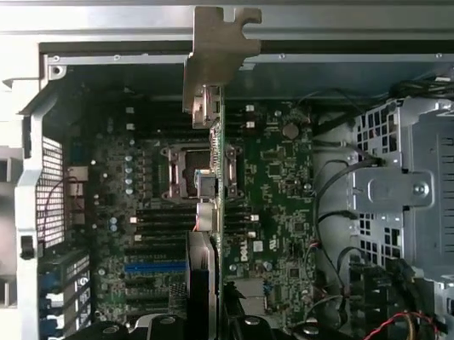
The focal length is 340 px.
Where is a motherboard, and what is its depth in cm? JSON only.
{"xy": [144, 152], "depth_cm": 41.9}
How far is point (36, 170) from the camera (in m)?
0.28
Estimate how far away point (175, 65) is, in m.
0.29
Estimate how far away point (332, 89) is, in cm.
38.8
